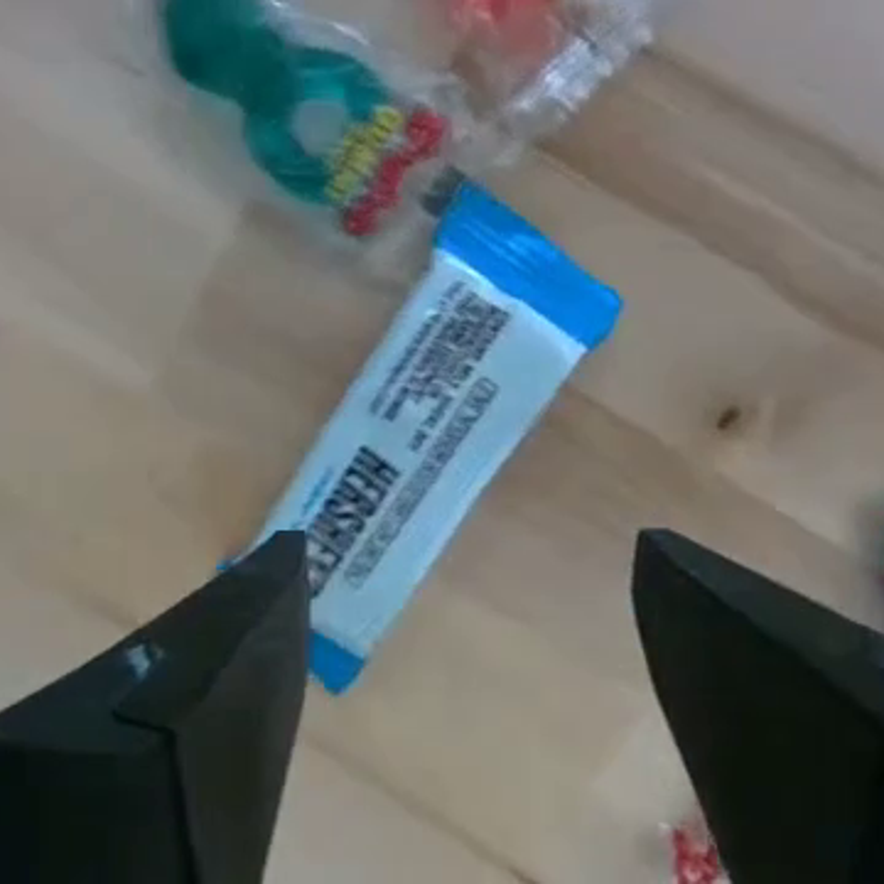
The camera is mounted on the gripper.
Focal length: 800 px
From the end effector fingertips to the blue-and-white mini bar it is 34 millimetres.
